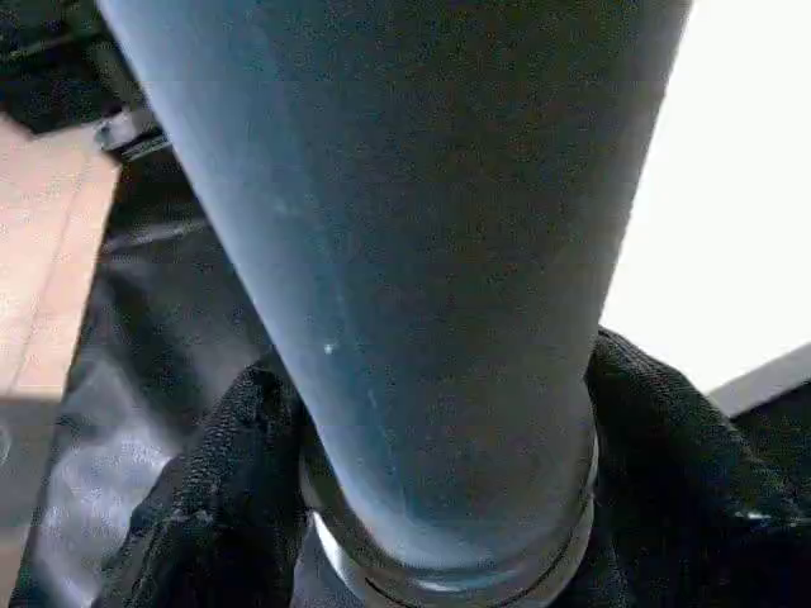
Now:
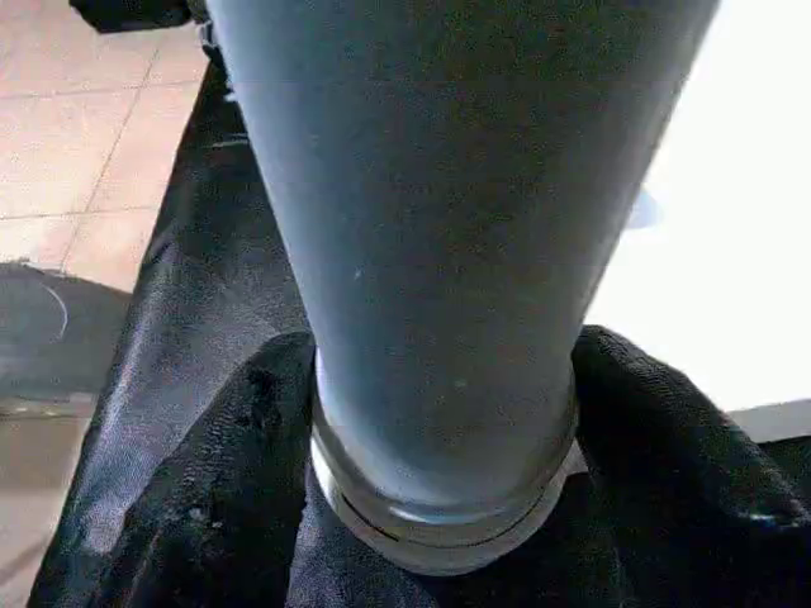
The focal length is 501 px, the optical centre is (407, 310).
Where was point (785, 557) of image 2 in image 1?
on the gripper
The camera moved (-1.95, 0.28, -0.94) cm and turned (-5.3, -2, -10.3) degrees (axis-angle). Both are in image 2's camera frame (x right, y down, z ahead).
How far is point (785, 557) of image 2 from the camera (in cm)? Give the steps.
Match in image 1: it moves with the camera, so can't triangulate
Depth ≈ 5.5 cm
